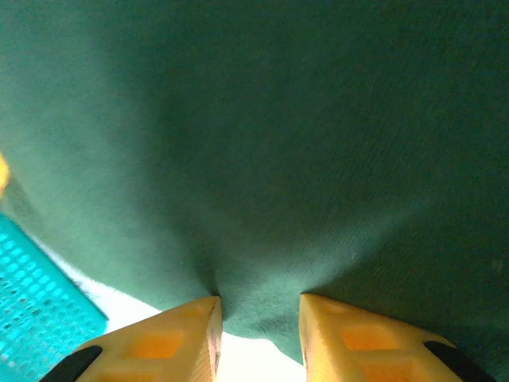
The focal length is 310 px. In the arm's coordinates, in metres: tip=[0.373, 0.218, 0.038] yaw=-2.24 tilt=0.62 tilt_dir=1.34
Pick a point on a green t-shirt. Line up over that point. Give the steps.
Green t-shirt: pixel (279, 158)
Where the gripper would land: (268, 298)
Gap right in the image ≈ -0.002 m
Gap up in the image ≈ 0.047 m
Image right, in the arm's axes = (cos(yaw), sin(yaw)) = (cos(-2.24), sin(-2.24)) = (-0.620, -0.784)
Image up, in the arm's axes = (-sin(yaw), cos(yaw)) = (0.784, -0.620)
Move = gap right · image right + gap up · image up = -0.002 · (-0.620, -0.784) + 0.047 · (0.784, -0.620) = (0.038, -0.028) m
Goal = tip + move = (0.373, 0.218) + (0.038, -0.028) = (0.411, 0.190) m
Length of the move = √(0.038² + (-0.028)²) = 0.047 m
Lined up to begin with (within 0.02 m)? 0.047 ≥ 0.02, so no
